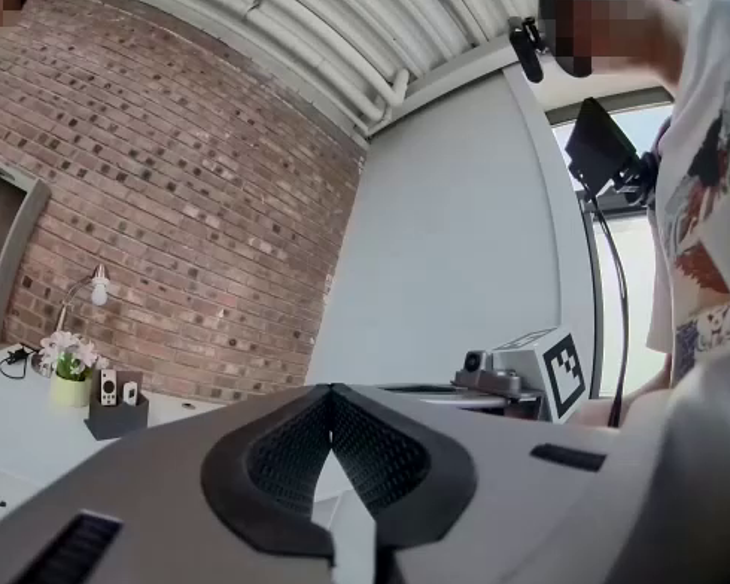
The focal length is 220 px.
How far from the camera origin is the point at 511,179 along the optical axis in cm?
84.5

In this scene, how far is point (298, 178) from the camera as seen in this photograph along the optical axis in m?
1.124

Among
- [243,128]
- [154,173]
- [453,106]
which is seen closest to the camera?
[154,173]

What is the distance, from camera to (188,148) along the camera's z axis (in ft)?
2.261

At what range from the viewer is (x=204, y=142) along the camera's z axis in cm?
73.9

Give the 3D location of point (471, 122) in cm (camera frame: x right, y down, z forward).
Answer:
(63.4, -93.3, 104.5)

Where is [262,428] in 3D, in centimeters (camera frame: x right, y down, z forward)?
(-3.1, 4.5, 6.2)

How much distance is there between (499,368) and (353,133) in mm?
1792

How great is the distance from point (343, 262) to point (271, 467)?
4.136 ft

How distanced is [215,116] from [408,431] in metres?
1.338

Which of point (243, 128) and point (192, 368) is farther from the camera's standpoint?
point (243, 128)

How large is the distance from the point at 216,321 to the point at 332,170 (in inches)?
43.84

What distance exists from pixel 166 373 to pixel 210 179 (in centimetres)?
85.9

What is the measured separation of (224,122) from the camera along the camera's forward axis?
0.794 meters

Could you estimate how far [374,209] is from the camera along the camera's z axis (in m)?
1.298

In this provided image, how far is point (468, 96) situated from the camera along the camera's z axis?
1.113m

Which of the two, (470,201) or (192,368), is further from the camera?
(470,201)

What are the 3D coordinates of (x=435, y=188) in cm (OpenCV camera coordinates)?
(37.3, -52.2, 108.0)

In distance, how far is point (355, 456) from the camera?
0.276ft

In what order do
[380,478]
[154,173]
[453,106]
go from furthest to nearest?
[453,106], [154,173], [380,478]

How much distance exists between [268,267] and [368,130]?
1147 mm

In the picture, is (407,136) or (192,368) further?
(407,136)

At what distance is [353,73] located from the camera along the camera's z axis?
1.096 m
